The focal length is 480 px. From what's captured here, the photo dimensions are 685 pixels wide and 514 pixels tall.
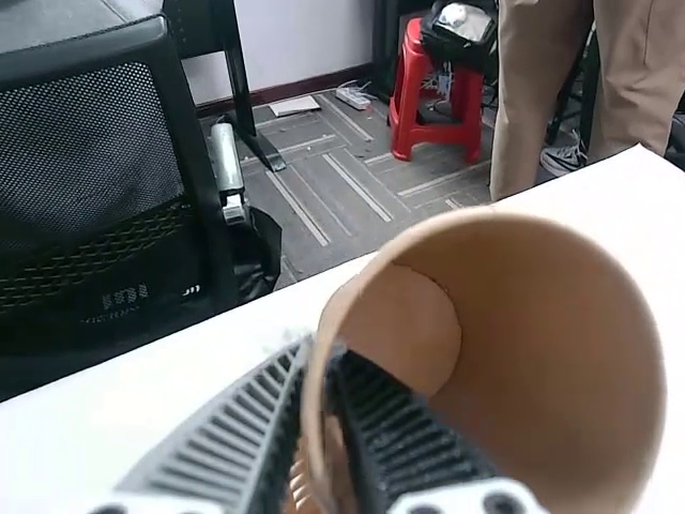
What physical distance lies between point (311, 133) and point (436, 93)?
1.723 feet

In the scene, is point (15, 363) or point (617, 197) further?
point (15, 363)

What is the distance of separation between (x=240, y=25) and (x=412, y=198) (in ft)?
3.298

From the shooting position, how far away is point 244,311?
41.8cm

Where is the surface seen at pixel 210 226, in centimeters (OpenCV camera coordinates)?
(-18.8, -4.3, 68.5)

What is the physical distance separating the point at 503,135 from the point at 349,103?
1.009 m

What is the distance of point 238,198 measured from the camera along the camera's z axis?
2.365 feet

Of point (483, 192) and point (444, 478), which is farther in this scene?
point (483, 192)

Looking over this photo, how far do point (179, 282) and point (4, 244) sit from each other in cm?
23.1

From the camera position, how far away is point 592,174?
1.780 feet

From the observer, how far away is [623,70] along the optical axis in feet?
3.457

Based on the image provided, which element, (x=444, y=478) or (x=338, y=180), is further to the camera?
(x=338, y=180)

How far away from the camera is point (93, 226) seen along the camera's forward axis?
1.991 feet

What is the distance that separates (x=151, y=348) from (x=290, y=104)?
1.962 m

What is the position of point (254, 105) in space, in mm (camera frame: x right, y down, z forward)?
(-402, -684, 2191)

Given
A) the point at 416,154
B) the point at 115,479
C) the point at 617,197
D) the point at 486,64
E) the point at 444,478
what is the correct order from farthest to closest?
the point at 416,154, the point at 486,64, the point at 617,197, the point at 115,479, the point at 444,478

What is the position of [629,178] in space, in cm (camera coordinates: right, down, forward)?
(31.7, -8.7, 53.6)

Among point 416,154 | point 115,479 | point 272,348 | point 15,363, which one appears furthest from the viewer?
point 416,154

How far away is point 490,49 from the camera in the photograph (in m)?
1.560

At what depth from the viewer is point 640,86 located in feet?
3.524

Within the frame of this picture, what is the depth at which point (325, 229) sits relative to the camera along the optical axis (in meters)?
1.586

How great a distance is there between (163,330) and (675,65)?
1172 millimetres

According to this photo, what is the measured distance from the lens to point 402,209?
1654mm
